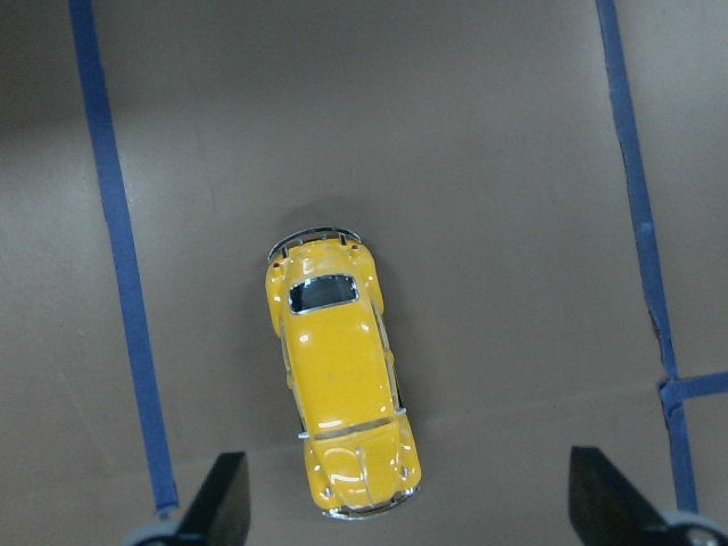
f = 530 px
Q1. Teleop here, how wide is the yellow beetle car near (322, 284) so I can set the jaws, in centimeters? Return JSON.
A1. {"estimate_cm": 4.3}

